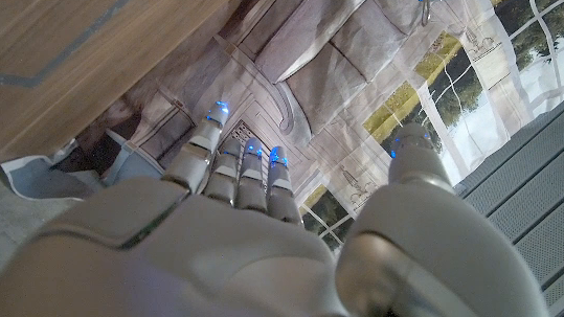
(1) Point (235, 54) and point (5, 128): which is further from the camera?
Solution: Point (235, 54).
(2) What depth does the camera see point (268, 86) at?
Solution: 58.3 centimeters.
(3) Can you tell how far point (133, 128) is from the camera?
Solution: 60.7 centimeters.
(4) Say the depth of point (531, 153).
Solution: 151.4 centimeters.
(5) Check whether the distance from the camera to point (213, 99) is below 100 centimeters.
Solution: Yes.
